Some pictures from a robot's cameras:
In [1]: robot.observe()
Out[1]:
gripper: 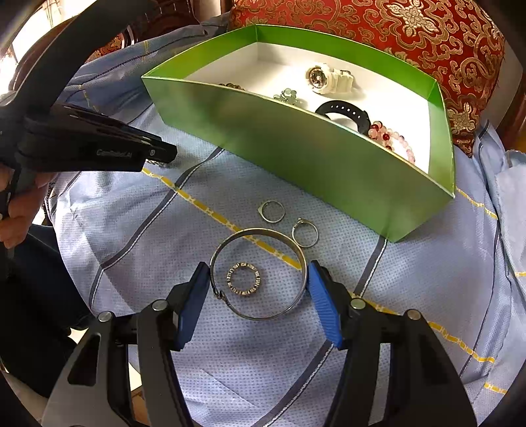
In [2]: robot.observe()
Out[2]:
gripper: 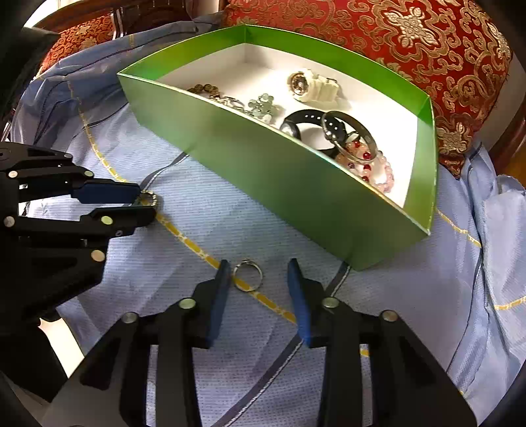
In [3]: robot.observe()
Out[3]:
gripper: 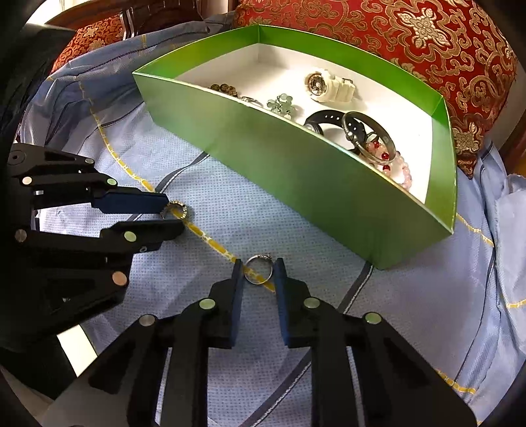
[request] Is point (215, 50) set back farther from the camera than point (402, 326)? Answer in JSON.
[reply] {"result": true}
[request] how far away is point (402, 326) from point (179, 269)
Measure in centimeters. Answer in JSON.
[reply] {"result_cm": 16}
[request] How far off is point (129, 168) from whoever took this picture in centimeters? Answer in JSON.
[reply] {"result_cm": 17}
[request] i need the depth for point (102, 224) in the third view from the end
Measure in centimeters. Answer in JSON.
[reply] {"result_cm": 15}
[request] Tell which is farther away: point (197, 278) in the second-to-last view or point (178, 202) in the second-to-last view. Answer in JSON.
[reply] {"result": "point (178, 202) in the second-to-last view"}
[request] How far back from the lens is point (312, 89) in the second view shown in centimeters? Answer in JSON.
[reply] {"result_cm": 18}
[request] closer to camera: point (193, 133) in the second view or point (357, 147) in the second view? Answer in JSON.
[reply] {"result": "point (193, 133) in the second view"}
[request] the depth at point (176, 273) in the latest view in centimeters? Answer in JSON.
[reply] {"result_cm": 12}
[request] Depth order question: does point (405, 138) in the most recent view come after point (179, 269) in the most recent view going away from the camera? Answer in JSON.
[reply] {"result": true}
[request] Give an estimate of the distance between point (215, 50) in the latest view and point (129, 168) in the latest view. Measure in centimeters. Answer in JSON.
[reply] {"result_cm": 18}
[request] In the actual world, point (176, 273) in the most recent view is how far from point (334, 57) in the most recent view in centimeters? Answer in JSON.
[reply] {"result_cm": 29}
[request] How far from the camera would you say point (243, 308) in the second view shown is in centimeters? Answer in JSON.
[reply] {"result_cm": 11}
